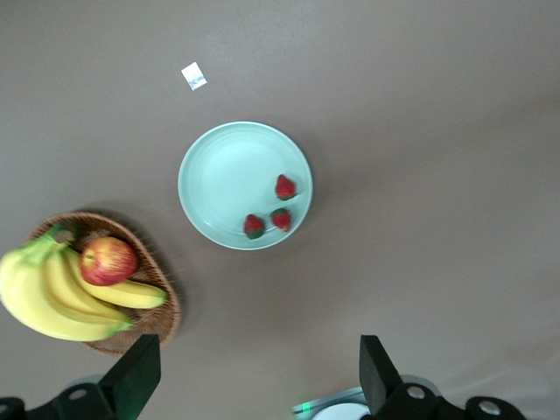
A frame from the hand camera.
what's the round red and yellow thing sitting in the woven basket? An apple
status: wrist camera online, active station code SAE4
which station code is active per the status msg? The active station code is SAE4.
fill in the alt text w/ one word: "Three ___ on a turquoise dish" Strawberries
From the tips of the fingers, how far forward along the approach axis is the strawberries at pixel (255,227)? ~0.359 meters.
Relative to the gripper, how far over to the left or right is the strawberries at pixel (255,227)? 0.033 meters left.
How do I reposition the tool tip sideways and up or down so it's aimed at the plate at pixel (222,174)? 0.081 meters left, 0.091 meters up.
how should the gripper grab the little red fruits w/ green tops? Gently, with light grip force
